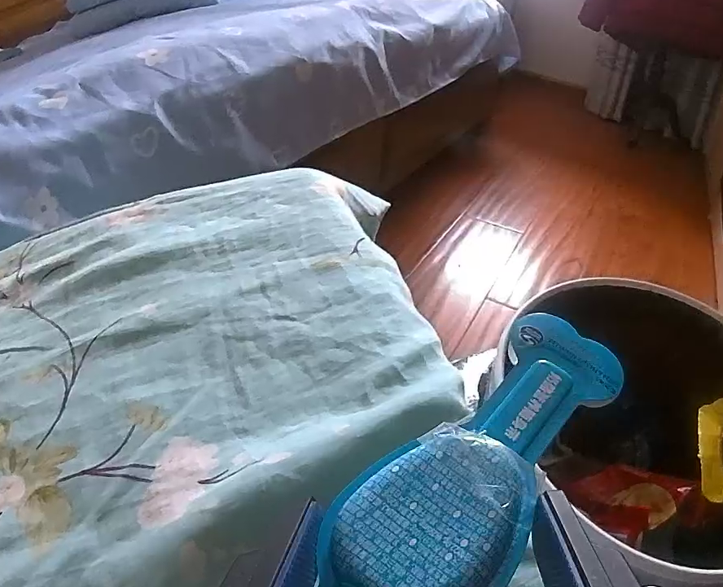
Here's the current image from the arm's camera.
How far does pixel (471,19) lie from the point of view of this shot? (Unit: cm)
Its depth is about 121.9 centimeters.
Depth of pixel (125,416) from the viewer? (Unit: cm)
Around 19.6 centimeters.
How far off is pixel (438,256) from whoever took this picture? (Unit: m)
Its depth is about 1.101 meters.
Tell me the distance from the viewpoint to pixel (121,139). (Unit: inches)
Somewhere near 19.8 inches.
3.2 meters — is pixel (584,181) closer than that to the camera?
yes
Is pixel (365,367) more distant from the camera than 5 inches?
yes
